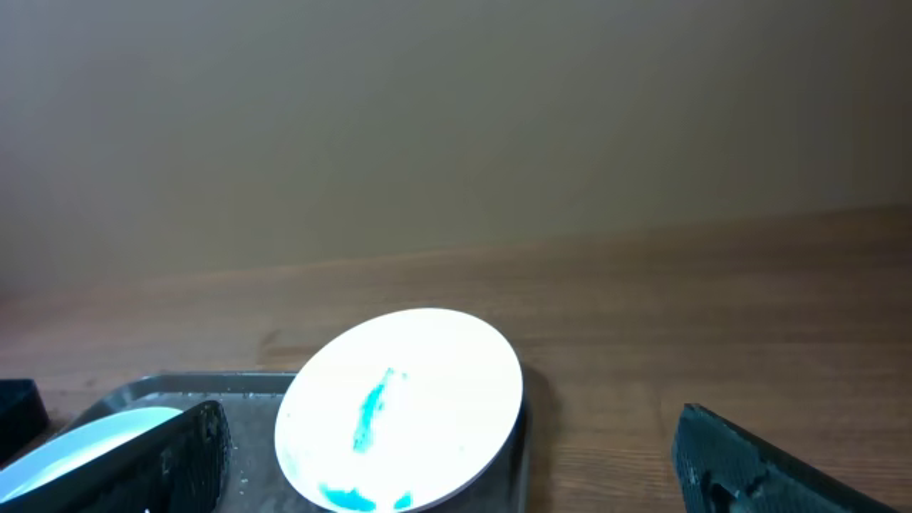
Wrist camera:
Q: Where does the tray seen at <214, 385> sit laterally compared with the fingertips? Round it.
A: Measured sideways from the fingers, the position of the tray seen at <214, 385> is 9 inches left.
Q: What is the depth gap between the gripper fingertips and the tray seen at <214, 385>, along the approach direction only? Round it.
A: The gripper's remaining advance to be level with the tray seen at <214, 385> is 11 inches.
